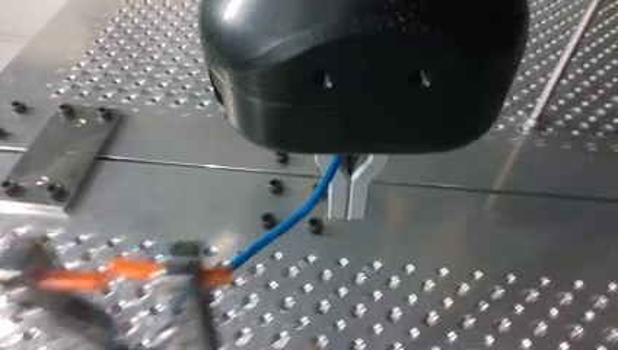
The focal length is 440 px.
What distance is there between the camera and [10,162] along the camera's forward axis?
31.2 cm

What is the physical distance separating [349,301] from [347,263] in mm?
25

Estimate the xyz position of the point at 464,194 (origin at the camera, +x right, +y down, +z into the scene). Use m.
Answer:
(0.104, 0.004, 0.307)

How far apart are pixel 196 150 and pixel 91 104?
106mm

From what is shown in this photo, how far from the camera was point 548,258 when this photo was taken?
274 millimetres

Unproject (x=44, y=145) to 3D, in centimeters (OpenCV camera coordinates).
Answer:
(-19.3, -3.1, 31.9)

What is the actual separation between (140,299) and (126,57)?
0.249m

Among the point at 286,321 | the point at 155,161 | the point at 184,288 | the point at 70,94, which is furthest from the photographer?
the point at 70,94

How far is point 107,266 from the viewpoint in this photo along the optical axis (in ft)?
0.857

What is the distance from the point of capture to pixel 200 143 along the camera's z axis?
1.089 feet

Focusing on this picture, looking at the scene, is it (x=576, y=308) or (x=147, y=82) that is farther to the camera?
(x=147, y=82)

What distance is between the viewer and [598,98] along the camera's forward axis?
0.386m

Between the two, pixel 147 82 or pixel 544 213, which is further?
pixel 147 82

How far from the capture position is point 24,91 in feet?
1.202

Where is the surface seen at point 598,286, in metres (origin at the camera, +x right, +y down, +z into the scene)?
(0.168, 0.058, 0.262)

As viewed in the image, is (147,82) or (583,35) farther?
(147,82)

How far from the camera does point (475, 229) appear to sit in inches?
11.31

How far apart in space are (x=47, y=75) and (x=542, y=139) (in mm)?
415

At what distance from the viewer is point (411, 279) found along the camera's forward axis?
262 millimetres

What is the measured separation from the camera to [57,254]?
0.265 metres

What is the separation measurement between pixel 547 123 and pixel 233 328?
0.293 m

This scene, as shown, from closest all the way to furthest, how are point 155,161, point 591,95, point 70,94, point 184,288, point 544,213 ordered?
point 184,288 → point 544,213 → point 155,161 → point 70,94 → point 591,95

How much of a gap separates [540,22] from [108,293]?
485 millimetres
